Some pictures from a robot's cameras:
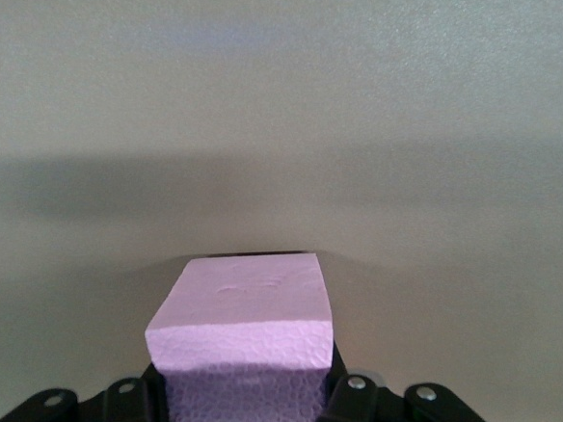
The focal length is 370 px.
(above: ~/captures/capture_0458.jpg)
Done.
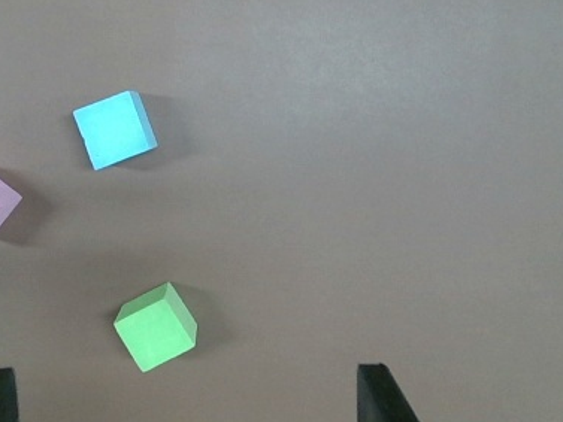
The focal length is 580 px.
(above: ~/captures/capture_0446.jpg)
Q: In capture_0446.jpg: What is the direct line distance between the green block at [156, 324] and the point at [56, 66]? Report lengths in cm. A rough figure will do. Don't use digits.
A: Twenty-nine centimetres
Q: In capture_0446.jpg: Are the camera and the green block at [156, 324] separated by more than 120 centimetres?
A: Nope
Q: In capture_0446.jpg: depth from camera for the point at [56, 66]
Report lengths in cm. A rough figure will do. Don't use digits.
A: Fifty-eight centimetres
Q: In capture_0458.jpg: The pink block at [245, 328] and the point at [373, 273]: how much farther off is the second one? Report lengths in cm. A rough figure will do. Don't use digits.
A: Seven centimetres
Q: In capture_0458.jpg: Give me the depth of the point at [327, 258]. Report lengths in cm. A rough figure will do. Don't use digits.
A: Eighteen centimetres
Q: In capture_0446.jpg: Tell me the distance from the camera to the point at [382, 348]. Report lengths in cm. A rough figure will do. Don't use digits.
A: Sixty-seven centimetres
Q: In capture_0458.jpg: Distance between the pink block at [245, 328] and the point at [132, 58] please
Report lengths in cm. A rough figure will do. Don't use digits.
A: Twelve centimetres
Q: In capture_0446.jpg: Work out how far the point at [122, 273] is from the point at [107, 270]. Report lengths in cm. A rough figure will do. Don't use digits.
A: Two centimetres
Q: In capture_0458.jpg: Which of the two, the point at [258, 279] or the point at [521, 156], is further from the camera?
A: The point at [521, 156]
